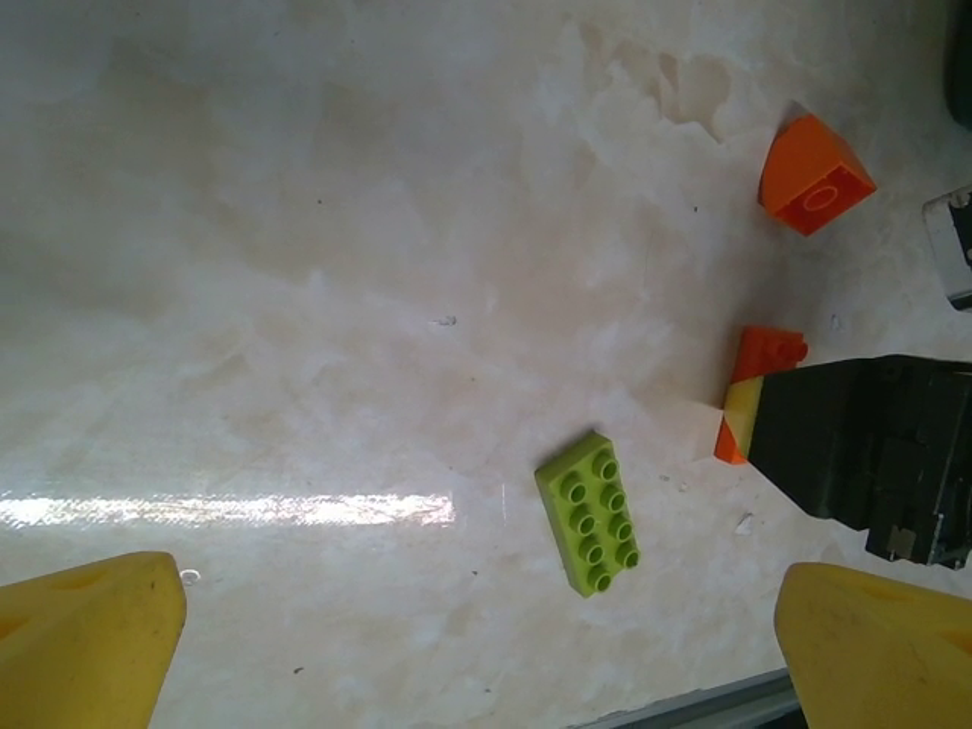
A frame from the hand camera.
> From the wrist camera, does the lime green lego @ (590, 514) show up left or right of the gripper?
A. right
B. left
A. right
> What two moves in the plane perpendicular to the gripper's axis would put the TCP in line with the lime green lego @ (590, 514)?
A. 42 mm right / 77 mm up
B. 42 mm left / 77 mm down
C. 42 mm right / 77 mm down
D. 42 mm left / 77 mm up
C. 42 mm right / 77 mm down
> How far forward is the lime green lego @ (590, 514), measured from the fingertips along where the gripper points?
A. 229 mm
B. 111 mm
B. 111 mm
